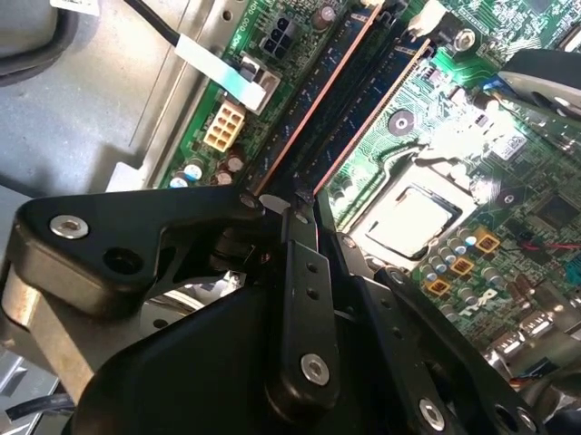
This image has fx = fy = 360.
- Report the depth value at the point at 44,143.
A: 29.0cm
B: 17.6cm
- B
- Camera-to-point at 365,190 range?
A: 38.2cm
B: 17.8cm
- B
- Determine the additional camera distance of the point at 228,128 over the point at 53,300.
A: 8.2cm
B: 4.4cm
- A
